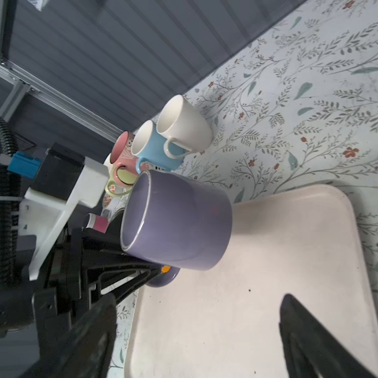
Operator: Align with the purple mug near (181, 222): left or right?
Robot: Left
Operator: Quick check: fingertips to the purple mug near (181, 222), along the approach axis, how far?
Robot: 89 millimeters
